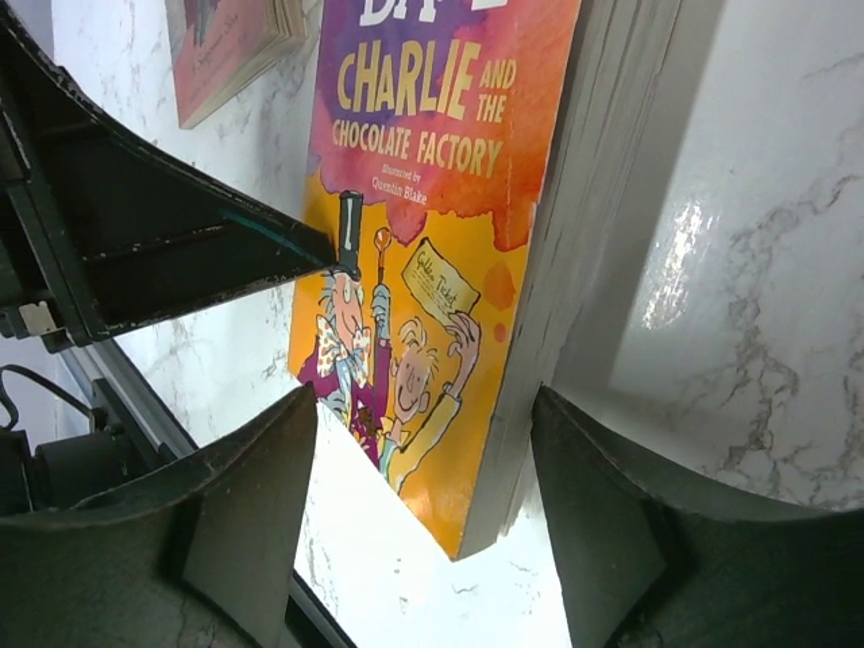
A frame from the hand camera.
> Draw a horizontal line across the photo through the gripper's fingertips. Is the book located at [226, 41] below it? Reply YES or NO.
NO.
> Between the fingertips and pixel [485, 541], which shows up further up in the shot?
The fingertips are further up in the shot.
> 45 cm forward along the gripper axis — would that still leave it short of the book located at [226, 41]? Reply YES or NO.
NO
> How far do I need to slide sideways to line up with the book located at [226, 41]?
9.3 cm to the left, more or less.
